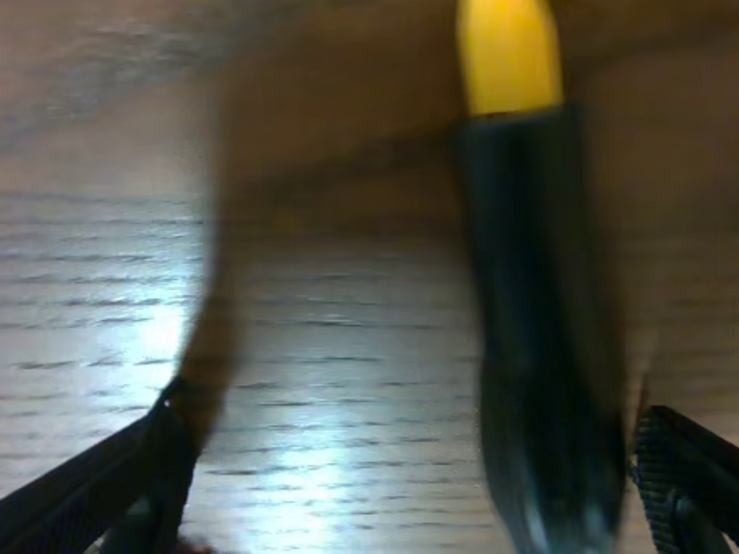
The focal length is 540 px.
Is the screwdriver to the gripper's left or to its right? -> Right
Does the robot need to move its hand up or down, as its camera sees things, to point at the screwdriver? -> Up
